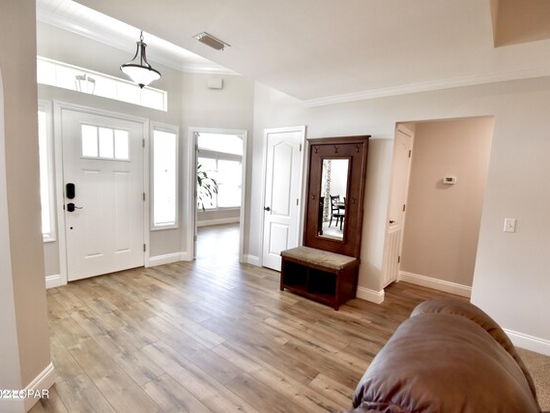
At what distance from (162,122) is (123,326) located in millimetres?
2879

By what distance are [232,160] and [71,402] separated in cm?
777

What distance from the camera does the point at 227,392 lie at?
188 cm

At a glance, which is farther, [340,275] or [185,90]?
[185,90]

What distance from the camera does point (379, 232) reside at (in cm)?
324

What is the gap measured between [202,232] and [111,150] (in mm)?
3849

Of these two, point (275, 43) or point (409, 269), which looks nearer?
point (275, 43)

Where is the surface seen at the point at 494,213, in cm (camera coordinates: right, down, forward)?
(211, 6, 253)

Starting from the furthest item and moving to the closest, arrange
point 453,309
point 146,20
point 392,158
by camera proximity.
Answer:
point 392,158, point 146,20, point 453,309

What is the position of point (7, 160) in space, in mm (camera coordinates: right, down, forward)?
(-1424, -248, 1544)

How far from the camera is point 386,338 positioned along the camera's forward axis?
8.40ft

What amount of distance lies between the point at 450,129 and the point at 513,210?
61.4 inches

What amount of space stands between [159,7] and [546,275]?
12.1 ft

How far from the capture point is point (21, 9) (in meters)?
1.57

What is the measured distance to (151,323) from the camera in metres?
2.73

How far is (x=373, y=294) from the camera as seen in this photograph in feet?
10.9

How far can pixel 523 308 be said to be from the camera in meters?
2.41

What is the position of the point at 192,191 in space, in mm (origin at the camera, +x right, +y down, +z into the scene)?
(-1338, -241, 4594)

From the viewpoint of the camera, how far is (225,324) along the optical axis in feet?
9.02

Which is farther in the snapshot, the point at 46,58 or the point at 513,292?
the point at 46,58

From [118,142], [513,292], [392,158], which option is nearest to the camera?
[513,292]

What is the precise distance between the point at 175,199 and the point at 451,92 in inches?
158

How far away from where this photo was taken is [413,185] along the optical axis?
393 centimetres
